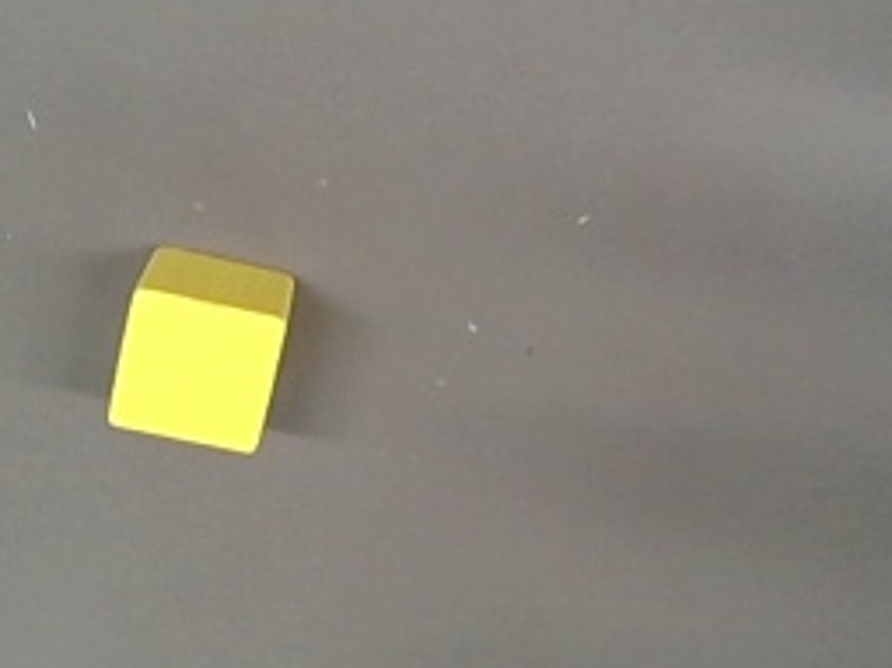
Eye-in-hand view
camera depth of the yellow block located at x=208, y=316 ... 43 cm.
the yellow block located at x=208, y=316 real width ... 5 cm.
